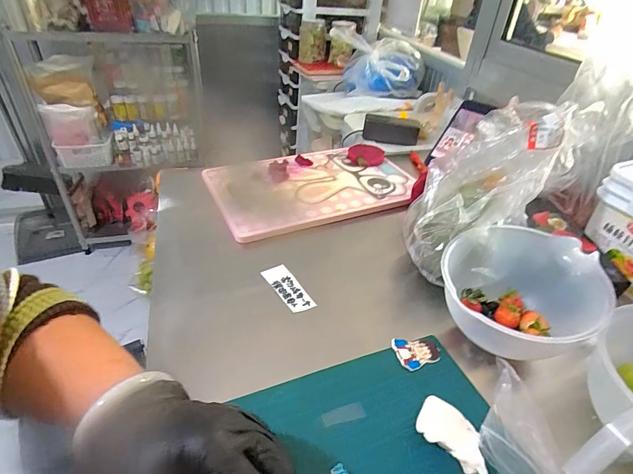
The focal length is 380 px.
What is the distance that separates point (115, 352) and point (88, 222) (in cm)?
140.9

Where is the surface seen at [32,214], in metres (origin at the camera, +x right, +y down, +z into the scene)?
(-1.269, -0.100, 1.708)

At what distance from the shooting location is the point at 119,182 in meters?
1.534

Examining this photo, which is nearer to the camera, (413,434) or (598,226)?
(413,434)

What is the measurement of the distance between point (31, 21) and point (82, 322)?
140.8cm

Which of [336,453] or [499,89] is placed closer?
[336,453]

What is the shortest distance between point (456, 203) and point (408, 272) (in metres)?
0.143

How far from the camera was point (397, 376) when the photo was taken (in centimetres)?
39.7

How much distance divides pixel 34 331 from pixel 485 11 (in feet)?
3.656

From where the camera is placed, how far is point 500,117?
0.479 m

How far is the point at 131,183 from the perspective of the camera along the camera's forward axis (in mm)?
1526

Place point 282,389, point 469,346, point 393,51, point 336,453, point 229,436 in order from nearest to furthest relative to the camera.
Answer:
point 229,436, point 336,453, point 282,389, point 469,346, point 393,51

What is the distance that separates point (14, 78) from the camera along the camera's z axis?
139.5 cm

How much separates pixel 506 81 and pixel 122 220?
4.987ft

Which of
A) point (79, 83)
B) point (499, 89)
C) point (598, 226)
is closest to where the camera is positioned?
point (598, 226)

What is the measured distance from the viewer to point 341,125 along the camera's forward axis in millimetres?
1073

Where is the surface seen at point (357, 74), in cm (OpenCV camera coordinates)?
(12.6, -50.1, 117.6)

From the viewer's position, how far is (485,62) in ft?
3.322

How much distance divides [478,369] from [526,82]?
0.898 m

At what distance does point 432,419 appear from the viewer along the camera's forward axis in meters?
0.346

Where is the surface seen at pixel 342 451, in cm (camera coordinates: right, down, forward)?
(2.3, 18.9, 33.5)

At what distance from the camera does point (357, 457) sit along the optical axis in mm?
333

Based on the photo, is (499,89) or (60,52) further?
(60,52)
